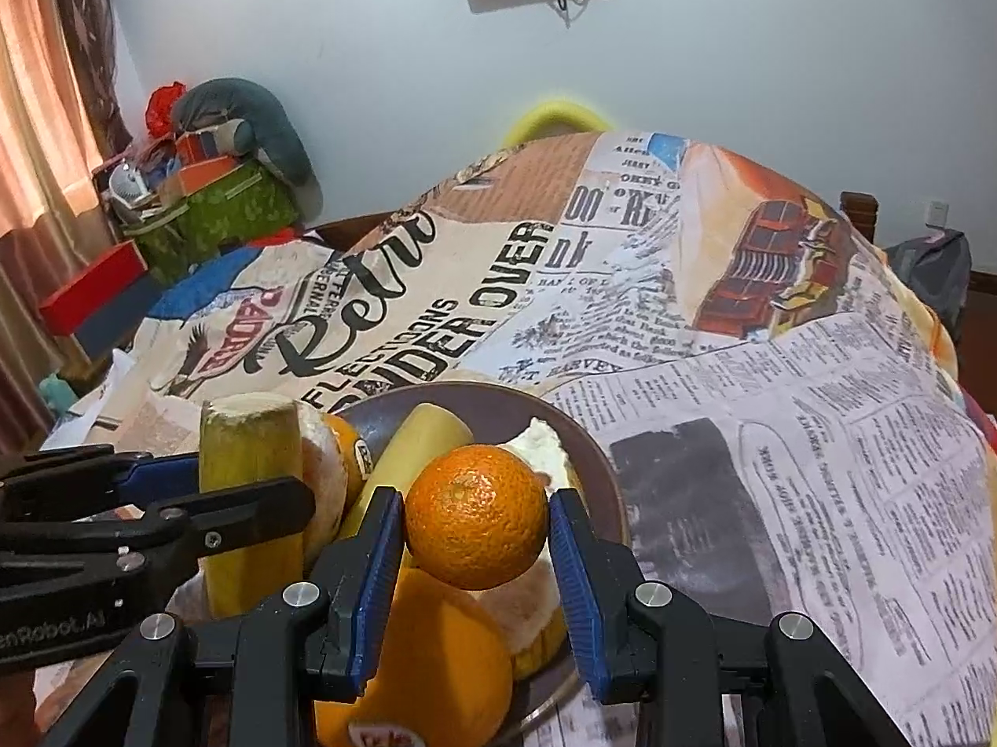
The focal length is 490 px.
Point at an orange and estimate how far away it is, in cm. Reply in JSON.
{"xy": [478, 504], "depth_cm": 10.7}
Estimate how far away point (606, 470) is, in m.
0.196
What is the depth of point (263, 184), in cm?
148.7
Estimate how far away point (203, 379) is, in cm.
35.3
